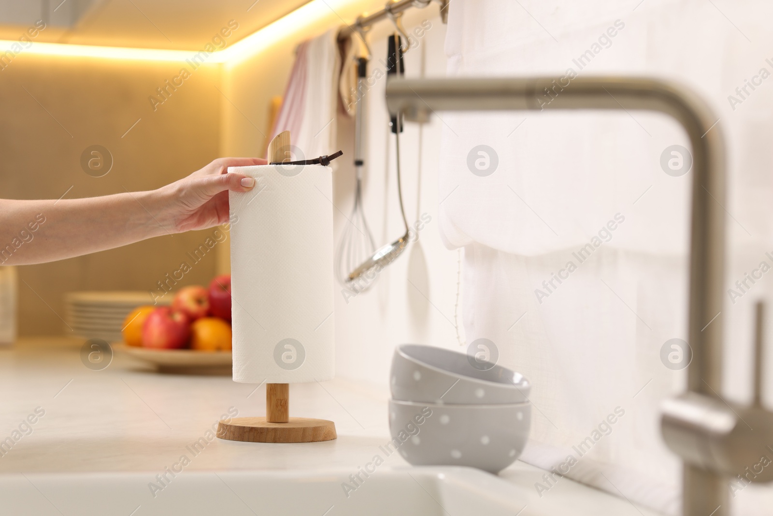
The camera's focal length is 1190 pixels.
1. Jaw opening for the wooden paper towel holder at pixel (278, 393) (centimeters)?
11.1 cm
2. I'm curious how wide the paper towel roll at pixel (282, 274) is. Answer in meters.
0.097 m
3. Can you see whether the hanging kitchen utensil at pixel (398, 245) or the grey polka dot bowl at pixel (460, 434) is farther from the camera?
the hanging kitchen utensil
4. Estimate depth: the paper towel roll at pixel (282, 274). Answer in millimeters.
1137 mm
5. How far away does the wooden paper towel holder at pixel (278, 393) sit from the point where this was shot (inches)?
46.8 in
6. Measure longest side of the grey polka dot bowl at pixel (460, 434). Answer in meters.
0.118 m
